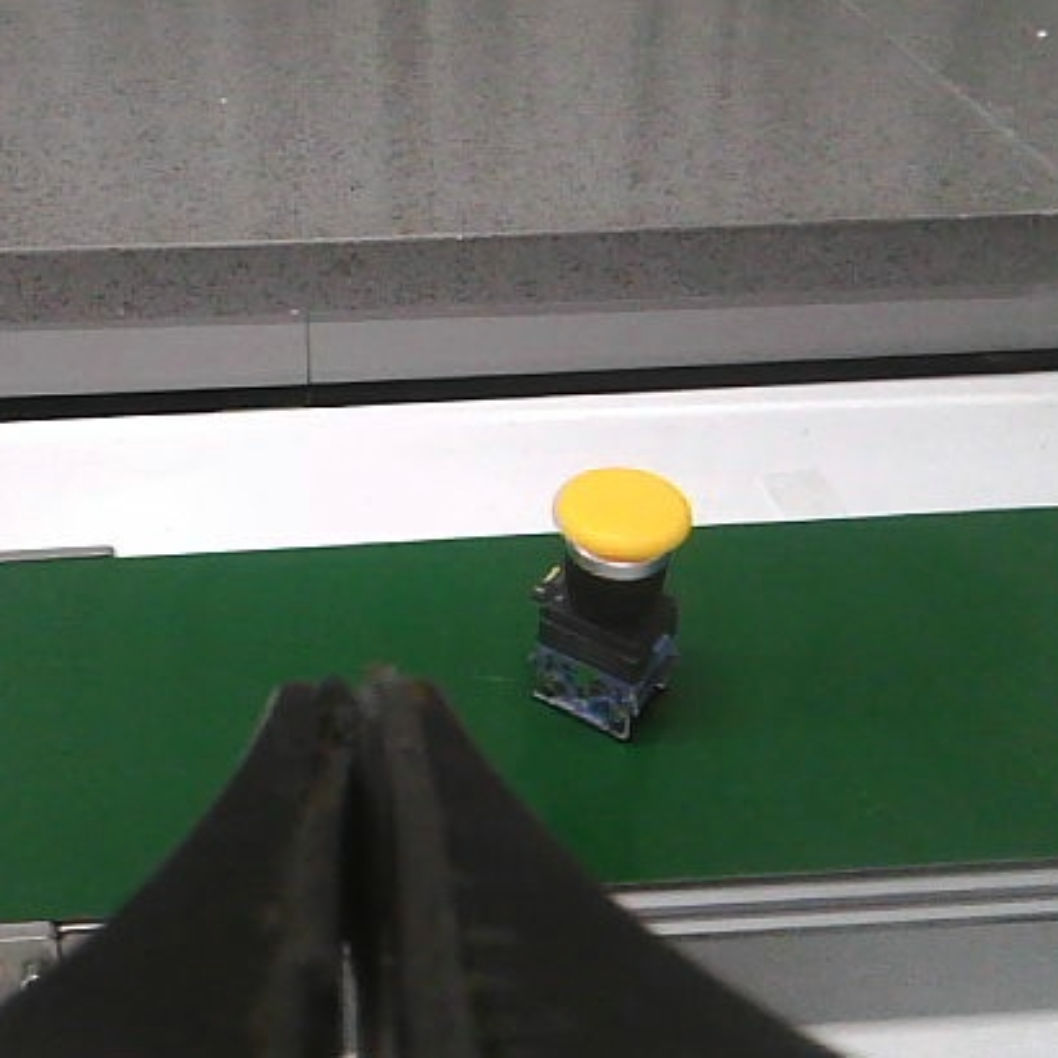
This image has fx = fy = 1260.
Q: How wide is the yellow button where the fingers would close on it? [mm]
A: 37 millimeters
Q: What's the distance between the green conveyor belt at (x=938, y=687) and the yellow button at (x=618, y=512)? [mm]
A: 128 millimeters
